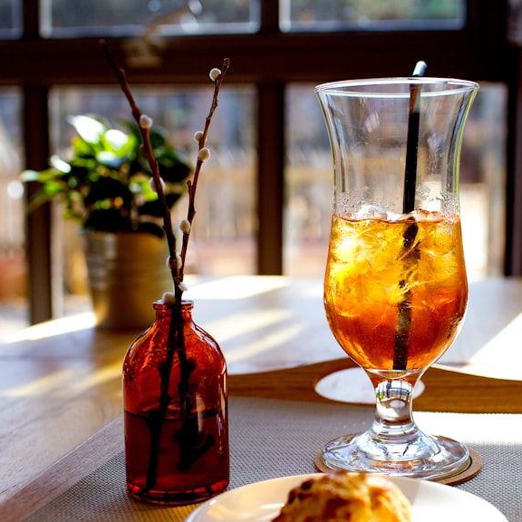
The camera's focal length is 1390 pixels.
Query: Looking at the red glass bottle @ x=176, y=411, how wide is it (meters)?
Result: approximately 0.049 m
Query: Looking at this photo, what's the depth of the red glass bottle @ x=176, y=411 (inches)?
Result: approximately 26.3 in
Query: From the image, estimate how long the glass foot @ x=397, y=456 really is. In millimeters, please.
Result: approximately 78 mm
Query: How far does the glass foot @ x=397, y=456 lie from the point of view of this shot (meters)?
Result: approximately 0.720 m
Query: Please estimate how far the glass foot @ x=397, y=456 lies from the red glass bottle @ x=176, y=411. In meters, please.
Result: approximately 0.124 m
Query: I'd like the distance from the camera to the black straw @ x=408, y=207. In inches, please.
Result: approximately 28.4 in
